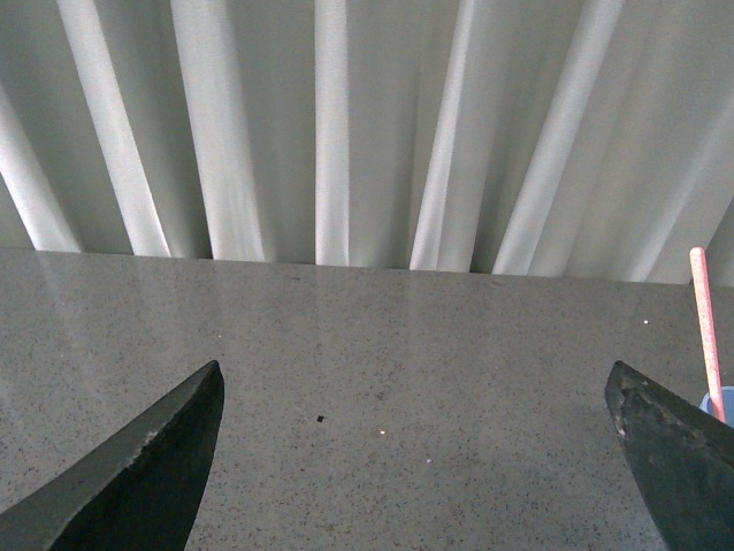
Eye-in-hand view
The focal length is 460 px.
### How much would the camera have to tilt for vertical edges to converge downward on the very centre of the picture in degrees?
59

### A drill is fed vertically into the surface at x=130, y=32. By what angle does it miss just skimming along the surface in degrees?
1

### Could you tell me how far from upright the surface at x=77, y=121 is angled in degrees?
3

